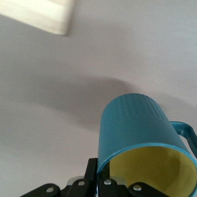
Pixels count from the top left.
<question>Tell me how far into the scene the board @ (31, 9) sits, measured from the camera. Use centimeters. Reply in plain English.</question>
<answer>Looking through the camera, the board @ (31, 9) is about 23.9 cm away.</answer>
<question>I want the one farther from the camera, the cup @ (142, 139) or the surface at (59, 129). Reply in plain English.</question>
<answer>Comparing the cup @ (142, 139) with the surface at (59, 129), the object at greater depth is the surface at (59, 129).</answer>
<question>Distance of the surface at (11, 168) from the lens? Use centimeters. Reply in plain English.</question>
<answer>From the viewpoint of this photo, the surface at (11, 168) is 35.6 cm away.</answer>
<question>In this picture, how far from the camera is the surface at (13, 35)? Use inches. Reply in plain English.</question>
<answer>Measured from the camera, the surface at (13, 35) is 10.5 in away.</answer>
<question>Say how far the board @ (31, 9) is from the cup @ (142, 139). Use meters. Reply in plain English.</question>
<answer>The direct distance between the board @ (31, 9) and the cup @ (142, 139) works out to 0.218 m.</answer>
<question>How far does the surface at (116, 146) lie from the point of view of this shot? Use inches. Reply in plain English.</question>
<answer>In camera coordinates, the surface at (116, 146) has a depth of 5.2 in.</answer>
